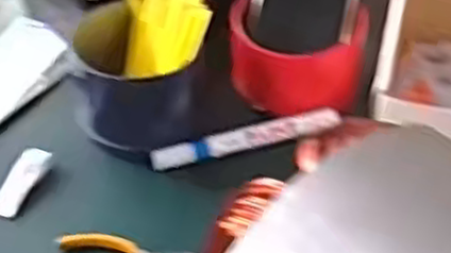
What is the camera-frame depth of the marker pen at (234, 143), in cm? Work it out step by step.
Edge pixels: (151, 164), (339, 115)
Physical size across the view ~ 14.8 cm
Apparent size = sqrt((339 - 151)**2 + (164 - 115)**2) = 194 px
Focal length ~ 810 px
Distance from the camera = focal length * physical size / apparent size = 810 * 14.8 / 194 = 61.8 cm
